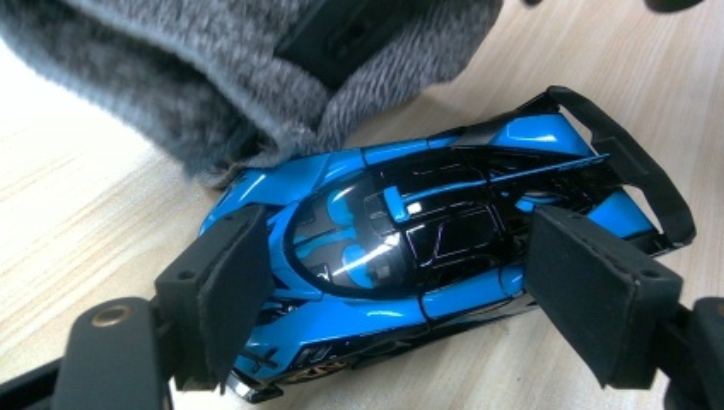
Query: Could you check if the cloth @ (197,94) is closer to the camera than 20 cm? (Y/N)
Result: Y
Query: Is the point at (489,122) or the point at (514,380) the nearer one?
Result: point at (514,380)
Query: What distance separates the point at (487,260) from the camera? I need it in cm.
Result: 10.2
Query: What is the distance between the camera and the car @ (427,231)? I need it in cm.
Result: 10.1
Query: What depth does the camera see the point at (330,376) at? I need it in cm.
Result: 11.0
